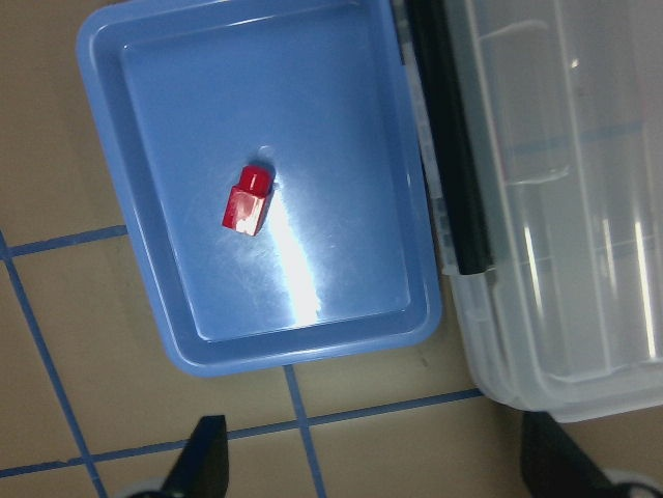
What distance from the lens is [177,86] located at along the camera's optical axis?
0.423m

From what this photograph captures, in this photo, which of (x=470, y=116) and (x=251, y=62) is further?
(x=251, y=62)

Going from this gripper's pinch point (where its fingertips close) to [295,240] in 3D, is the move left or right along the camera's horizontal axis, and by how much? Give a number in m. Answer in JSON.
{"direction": "left", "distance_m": 0.049}

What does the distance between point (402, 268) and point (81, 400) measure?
36.4 centimetres

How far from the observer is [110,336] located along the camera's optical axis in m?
0.486

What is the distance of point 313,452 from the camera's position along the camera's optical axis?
51.8cm

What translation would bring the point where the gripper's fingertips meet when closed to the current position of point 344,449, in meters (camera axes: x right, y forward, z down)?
(-0.002, 0.357, 0.156)

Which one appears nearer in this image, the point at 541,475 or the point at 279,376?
the point at 541,475

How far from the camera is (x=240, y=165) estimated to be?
0.441 meters

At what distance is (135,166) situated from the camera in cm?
42.5

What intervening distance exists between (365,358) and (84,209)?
30.7 centimetres

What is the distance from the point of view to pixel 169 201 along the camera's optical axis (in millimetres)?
449

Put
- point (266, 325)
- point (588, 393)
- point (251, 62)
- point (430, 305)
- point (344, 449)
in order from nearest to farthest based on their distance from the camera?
point (588, 393) < point (251, 62) < point (430, 305) < point (266, 325) < point (344, 449)

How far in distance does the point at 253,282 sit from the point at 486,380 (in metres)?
0.245

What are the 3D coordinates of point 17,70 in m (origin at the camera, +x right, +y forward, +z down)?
(-0.280, 0.422, -0.160)

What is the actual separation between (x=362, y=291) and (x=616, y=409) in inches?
9.17

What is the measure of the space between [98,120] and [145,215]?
0.286 ft

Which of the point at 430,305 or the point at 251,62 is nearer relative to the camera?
the point at 251,62

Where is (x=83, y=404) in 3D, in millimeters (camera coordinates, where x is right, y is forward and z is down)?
(-265, 507, 162)

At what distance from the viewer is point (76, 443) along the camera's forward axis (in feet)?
1.704

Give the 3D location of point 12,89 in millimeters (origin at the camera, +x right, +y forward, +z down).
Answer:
(-286, 426, -144)

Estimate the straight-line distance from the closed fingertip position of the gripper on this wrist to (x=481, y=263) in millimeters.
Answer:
147

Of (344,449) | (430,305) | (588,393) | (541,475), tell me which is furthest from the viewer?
(344,449)

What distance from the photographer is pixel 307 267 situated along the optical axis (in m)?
0.464

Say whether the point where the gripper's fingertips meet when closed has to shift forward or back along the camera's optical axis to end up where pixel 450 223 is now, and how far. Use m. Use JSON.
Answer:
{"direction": "forward", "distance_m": 0.117}

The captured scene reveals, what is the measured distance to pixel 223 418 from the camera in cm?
14.4

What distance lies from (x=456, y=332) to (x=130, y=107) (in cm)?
37.1
